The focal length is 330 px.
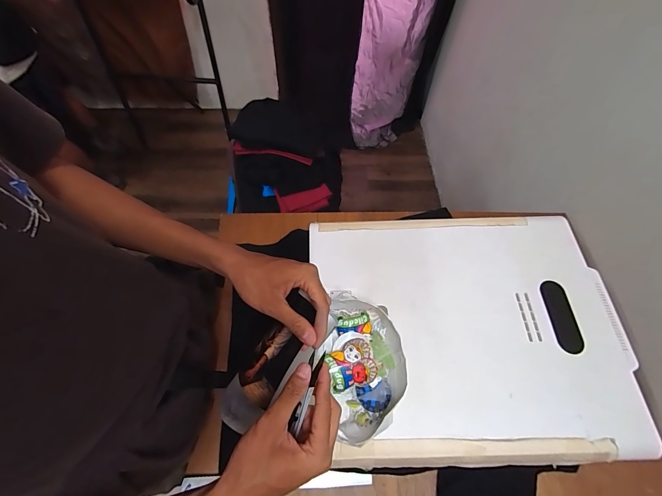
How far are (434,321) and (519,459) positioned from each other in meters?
0.217

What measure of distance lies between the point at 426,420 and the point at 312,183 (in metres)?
0.773

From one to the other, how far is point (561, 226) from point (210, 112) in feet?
6.610

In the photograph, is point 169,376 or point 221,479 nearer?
point 221,479

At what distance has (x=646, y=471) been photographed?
62.1 cm

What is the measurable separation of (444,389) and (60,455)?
1.546 feet

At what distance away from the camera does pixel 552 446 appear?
1.567 feet

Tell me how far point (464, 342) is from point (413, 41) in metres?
1.786

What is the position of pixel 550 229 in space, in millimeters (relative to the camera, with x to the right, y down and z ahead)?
(420, -36, 634)

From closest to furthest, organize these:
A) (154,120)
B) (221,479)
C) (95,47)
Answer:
(221,479) → (95,47) → (154,120)

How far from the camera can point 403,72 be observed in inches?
74.81

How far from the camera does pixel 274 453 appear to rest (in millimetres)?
298

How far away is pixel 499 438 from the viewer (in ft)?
1.569

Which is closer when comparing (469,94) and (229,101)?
(469,94)

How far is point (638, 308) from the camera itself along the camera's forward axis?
4.180ft

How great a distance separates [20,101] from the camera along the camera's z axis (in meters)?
0.292

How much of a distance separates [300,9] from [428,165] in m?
1.071

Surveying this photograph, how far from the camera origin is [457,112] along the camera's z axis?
6.089 feet

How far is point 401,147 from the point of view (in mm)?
2114

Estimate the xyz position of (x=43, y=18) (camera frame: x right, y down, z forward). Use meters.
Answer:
(-1.373, -1.101, 1.501)

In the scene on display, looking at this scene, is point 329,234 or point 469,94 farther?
point 469,94

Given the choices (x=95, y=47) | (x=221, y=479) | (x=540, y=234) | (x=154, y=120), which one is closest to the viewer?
(x=221, y=479)

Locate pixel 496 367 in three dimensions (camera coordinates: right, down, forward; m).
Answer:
(0.263, 0.190, 0.528)
